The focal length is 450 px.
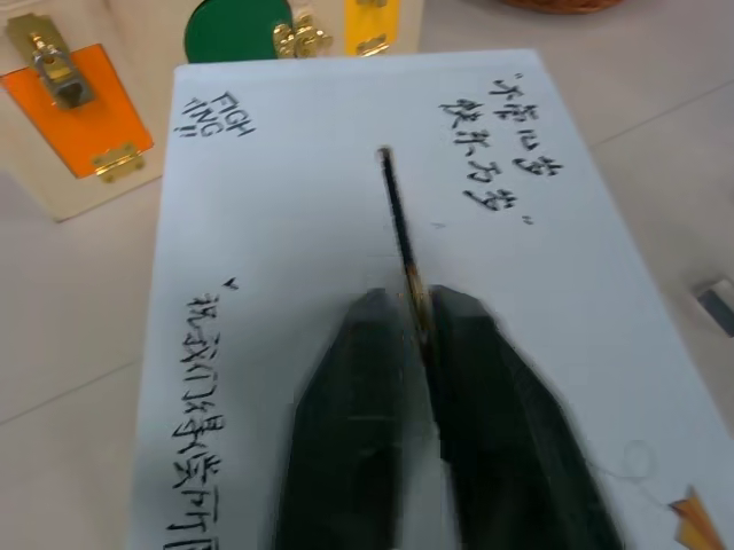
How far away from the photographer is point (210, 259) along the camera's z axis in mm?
109

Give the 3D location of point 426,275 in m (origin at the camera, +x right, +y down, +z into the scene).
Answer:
(0.014, -0.001, 0.109)

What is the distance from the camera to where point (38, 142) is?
0.244m

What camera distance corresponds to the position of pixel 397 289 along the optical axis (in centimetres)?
10.7

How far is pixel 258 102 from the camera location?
13.1 cm

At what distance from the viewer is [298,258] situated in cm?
11.0

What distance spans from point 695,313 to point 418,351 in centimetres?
25.6

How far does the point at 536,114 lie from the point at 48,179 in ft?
0.901

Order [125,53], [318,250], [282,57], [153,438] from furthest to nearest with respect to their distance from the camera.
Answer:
[282,57]
[125,53]
[318,250]
[153,438]

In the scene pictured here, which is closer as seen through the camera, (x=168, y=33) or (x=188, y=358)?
(x=188, y=358)

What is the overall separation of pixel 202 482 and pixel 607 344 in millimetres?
94

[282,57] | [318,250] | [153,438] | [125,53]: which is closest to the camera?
[153,438]

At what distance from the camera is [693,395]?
0.325 feet

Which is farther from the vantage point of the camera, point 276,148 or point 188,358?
point 276,148

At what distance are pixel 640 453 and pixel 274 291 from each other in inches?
3.42

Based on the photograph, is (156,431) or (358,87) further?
(358,87)

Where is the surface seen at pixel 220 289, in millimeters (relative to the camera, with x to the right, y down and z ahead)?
(-34, 3, 105)

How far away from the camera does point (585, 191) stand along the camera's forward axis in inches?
4.91

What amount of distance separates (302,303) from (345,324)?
1.9 cm

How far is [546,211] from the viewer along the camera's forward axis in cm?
12.1

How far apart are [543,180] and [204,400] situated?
0.337 feet

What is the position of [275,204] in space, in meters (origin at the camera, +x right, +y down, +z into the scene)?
(-0.024, -0.019, 0.116)

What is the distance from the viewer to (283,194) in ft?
0.386
